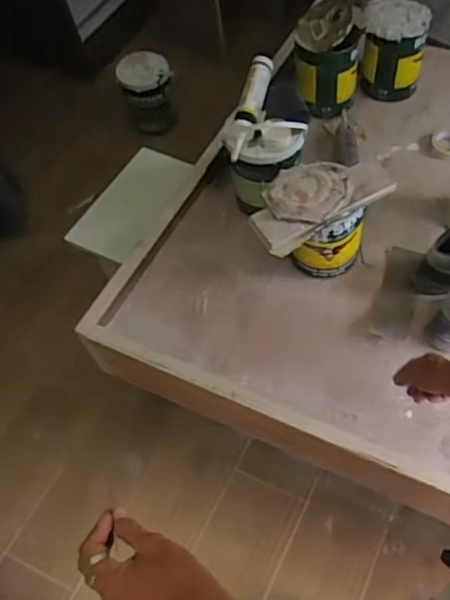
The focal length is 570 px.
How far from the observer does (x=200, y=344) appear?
4.086ft

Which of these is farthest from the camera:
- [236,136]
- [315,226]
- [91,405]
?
[91,405]

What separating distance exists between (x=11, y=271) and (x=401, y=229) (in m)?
1.103

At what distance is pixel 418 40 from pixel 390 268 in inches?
28.49

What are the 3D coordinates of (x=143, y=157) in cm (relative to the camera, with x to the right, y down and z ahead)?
(-20.4, -36.8, 155.1)

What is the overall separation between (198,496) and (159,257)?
0.600 meters

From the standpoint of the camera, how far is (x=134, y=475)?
1.494 m

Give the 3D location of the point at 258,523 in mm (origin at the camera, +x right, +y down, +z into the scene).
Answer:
(86, 551, 1398)

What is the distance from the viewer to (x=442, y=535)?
4.383ft

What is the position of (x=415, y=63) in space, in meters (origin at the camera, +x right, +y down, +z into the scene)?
(0.553, -0.681, 1.625)

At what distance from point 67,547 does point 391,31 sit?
1593mm

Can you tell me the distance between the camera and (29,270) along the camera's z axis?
68.10 inches

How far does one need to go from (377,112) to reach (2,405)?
4.398 feet

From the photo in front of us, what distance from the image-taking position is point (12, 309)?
1724 millimetres

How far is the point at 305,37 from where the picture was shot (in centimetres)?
151.1

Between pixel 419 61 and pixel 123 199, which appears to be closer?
pixel 123 199

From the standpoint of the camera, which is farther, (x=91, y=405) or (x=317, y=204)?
(x=91, y=405)

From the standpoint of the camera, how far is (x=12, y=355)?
5.575ft

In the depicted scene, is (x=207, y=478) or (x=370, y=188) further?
(x=207, y=478)

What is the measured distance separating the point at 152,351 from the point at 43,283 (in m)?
0.630

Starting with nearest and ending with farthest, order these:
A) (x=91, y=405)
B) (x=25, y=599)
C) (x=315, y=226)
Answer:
(x=315, y=226) < (x=25, y=599) < (x=91, y=405)

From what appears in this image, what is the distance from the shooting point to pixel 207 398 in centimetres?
118.5

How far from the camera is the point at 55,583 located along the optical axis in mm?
1426
